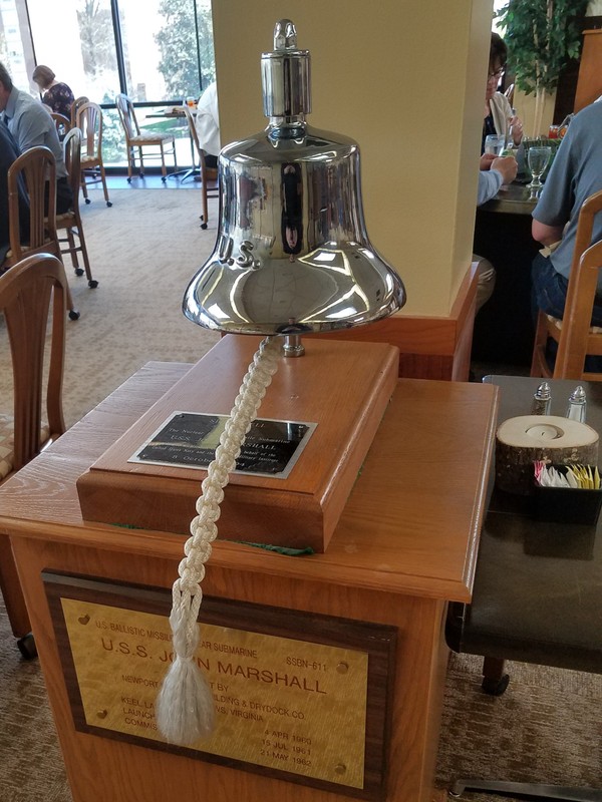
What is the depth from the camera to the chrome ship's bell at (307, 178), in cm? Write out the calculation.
Opposite edges: (285, 19), (285, 336)
True size parallel to the image plane ≈ 24.5 cm
Size in pixels = 336 - 19 = 317 px
Focal length ≈ 690 px
Depth = focal length × true size / size in pixels = 690 × 24.5 / 317 = 53.3 cm
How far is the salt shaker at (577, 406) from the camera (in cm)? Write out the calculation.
Opposite edges: (579, 385), (577, 422)
True size parallel to the image plane ≈ 5.1 cm
Size in pixels = √((579 - 577)² + (422 - 385)²) = 37 px
Depth = focal length × true size / size in pixels = 690 × 5.1 / 37 = 95.1 cm
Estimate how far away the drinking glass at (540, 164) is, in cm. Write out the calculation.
Opposite edges: (539, 146), (539, 186)
True size parallel to the image plane ≈ 13.8 cm
Size in pixels = 186 - 146 = 40 px
Depth = focal length × true size / size in pixels = 690 × 13.8 / 40 = 238.1 cm
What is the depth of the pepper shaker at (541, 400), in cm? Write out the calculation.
Opposite edges: (544, 381), (540, 415)
True size parallel to the image plane ≈ 4.8 cm
Size in pixels = √((544 - 540)² + (415 - 381)²) = 34 px
Depth = focal length × true size / size in pixels = 690 × 4.8 / 34 = 97.4 cm
